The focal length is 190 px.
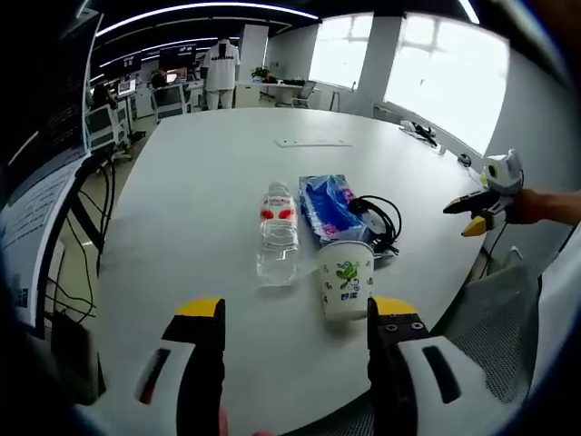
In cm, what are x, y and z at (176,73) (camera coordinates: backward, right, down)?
(-197.5, -194.4, -232.8)

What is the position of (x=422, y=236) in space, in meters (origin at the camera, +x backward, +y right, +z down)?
(-0.341, 0.268, 0.042)

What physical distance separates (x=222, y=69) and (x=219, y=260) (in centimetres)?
277.7

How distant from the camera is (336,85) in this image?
10.321 feet

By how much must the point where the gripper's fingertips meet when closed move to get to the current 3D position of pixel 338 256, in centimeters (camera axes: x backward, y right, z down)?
(-8.4, 5.0, -0.6)

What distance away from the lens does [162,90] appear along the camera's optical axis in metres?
1.52

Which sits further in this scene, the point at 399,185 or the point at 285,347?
the point at 399,185

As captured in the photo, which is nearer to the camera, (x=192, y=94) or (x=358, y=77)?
(x=192, y=94)

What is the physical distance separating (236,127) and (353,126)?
0.63m

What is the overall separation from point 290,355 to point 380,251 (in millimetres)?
205

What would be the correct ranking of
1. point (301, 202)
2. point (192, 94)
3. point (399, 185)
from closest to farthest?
1. point (301, 202)
2. point (399, 185)
3. point (192, 94)

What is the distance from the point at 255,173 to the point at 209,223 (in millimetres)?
177

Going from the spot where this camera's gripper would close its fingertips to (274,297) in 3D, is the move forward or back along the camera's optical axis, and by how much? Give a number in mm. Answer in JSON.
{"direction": "forward", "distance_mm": 92}

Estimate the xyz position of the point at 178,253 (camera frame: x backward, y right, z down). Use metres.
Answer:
(-0.234, -0.169, 0.053)

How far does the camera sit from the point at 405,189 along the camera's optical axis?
48.5 cm

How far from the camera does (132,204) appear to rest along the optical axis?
0.28 meters

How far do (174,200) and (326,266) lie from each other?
29.8 centimetres

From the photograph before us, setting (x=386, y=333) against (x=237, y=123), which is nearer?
(x=386, y=333)

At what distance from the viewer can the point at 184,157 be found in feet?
1.43

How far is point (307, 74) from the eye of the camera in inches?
149.44

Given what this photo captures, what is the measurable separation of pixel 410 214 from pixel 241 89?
10.551 ft

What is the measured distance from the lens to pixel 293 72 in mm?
4173

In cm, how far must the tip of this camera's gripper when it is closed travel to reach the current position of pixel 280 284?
11.3

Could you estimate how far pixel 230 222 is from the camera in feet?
0.97

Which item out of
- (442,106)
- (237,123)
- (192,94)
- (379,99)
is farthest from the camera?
(379,99)

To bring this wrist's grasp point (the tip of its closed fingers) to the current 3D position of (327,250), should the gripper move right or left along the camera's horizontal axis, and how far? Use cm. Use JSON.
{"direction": "right", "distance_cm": 3.9}

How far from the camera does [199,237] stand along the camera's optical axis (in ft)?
0.86
